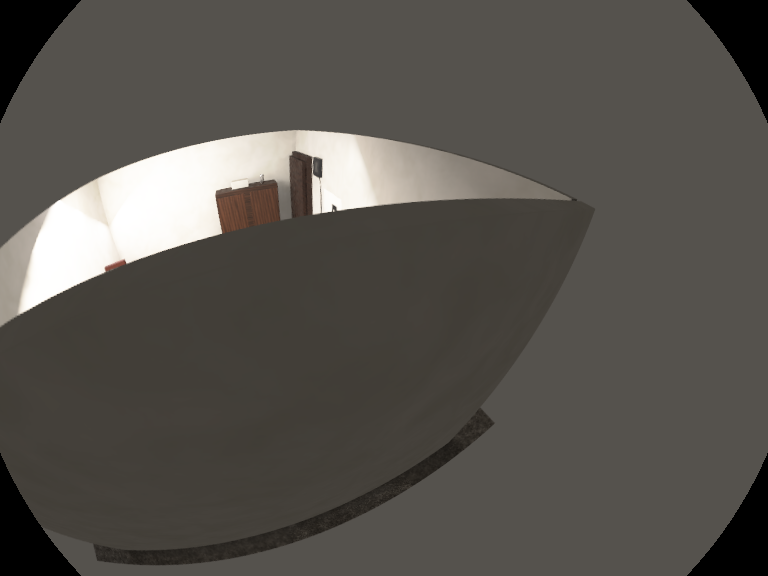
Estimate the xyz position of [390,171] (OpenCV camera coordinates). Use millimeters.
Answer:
(52, -934, 1872)

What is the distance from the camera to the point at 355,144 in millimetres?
2202

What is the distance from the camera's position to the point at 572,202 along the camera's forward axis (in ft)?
2.41

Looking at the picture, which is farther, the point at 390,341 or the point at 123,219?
the point at 123,219

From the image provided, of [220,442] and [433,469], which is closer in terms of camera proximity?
[220,442]

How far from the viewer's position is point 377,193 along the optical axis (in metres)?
2.12

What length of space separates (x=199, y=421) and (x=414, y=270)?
400mm

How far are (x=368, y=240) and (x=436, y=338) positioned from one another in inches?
12.20

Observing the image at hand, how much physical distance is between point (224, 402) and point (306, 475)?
1.914 ft

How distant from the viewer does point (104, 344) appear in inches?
5.51

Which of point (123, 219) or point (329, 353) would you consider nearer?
point (329, 353)

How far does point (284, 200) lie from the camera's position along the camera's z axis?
4.46m

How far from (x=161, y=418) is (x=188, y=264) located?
0.823ft

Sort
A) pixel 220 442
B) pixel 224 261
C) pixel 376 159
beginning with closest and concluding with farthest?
pixel 224 261
pixel 220 442
pixel 376 159

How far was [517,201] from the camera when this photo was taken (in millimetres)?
504

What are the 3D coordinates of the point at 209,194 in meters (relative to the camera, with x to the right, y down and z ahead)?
(-3.117, -1.670, 3.531)

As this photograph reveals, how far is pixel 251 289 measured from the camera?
224 millimetres

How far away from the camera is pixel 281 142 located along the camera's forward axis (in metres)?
3.76

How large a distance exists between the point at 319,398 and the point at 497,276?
436 mm

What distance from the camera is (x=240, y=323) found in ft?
0.78

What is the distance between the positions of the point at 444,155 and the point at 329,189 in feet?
6.67

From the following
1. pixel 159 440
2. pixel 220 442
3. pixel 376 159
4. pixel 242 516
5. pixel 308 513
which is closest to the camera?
pixel 159 440

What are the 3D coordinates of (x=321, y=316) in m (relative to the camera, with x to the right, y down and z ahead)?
(-0.076, 0.034, 0.297)
